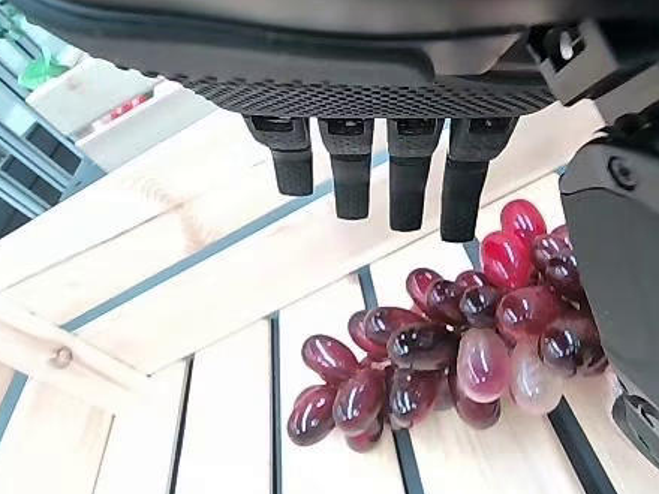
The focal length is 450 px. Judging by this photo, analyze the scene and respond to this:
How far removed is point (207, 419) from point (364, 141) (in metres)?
0.232

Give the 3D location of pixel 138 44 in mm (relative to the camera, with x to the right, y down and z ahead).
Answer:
(-25, -27, 64)

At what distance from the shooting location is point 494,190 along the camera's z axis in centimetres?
28.1

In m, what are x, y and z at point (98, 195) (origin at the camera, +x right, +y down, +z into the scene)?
(-0.132, -0.030, 0.279)

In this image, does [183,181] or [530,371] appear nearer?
[530,371]

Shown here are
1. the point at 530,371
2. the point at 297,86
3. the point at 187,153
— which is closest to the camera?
the point at 297,86

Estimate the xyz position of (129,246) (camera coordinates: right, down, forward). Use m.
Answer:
(-0.123, 0.000, 0.298)

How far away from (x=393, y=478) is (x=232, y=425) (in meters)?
0.117

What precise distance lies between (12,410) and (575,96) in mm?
344

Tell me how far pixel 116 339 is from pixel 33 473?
0.297 ft

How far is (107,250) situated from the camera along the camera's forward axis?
0.978 feet

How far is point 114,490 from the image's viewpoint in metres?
0.304

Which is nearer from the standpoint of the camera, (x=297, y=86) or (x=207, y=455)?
(x=297, y=86)

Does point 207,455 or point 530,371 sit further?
point 207,455

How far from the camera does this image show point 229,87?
0.079 meters

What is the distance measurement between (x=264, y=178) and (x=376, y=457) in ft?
0.542

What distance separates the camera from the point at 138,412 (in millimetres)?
342

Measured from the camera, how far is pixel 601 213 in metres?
0.066

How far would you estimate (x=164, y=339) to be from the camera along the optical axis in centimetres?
34.2

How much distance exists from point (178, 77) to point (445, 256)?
0.223 metres

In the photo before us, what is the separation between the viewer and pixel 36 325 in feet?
1.030

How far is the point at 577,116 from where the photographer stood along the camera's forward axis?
257mm

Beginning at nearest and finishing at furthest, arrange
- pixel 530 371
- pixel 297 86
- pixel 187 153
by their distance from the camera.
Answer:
1. pixel 297 86
2. pixel 530 371
3. pixel 187 153
